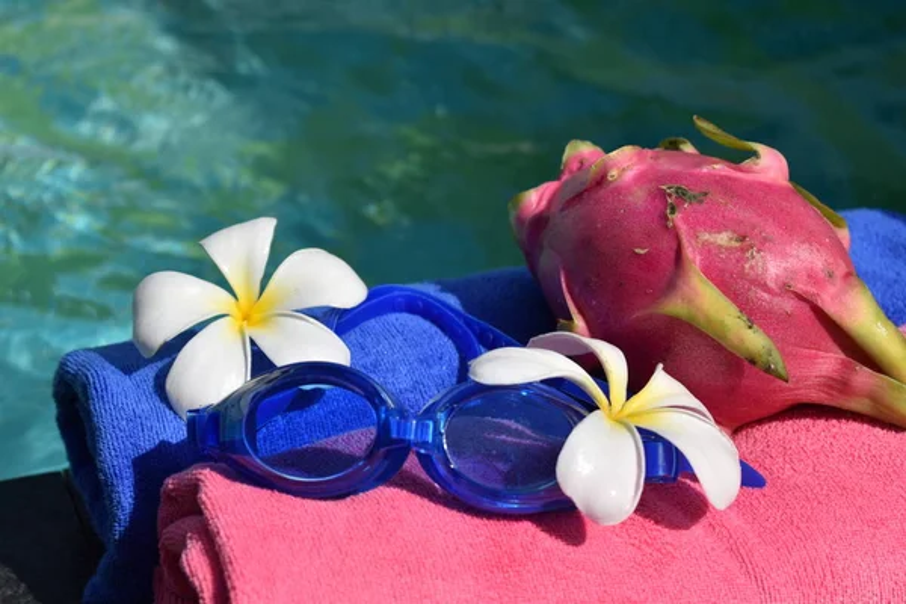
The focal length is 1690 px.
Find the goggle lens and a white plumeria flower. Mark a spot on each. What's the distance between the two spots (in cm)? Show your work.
Goggle lens: pixel (311, 431), depth ≈ 50.5 cm
White plumeria flower: pixel (615, 423), depth ≈ 46.7 cm
Offset in the image plane ≈ 8.7 cm
Depth offset = 50.5 - 46.7 = 3.8 cm
Straight-line distance = sqrt(offset in the image plane^2 + depth offset^2) = sqrt(8.7^2 + 3.8^2) = 9.5 cm
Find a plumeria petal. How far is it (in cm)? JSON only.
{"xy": [532, 369], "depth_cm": 46.8}
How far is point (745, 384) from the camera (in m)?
0.505
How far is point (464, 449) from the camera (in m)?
0.474
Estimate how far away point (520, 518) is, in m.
0.469
